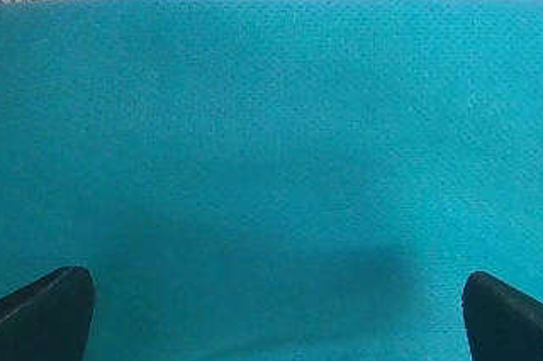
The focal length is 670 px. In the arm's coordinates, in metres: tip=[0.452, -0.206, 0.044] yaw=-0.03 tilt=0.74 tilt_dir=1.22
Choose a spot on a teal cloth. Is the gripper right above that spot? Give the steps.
Teal cloth: at (279, 178)
Going straight down, the gripper lands at: (254, 267)
Gap right in the picture: about 0.005 m
Gap up in the picture: about 0.022 m
Picture right, in the arm's axes = (cos(yaw), sin(yaw)) = (cos(-0.03), sin(-0.03)) = (1.000, -0.030)
Picture up, in the arm's axes = (-sin(yaw), cos(yaw)) = (0.030, 1.000)
Move = gap right * picture right + gap up * picture up = 0.005 * (1.000, -0.030) + 0.022 * (0.030, 1.000) = (0.006, 0.022) m
New position = tip + move = (0.452, -0.206) + (0.006, 0.022) = (0.458, -0.184) m
Distance to move = sqrt(0.006^2 + 0.022^2) = 0.023 m
Lined up (within 0.02 m)? 0.023 >= 0.02, so no
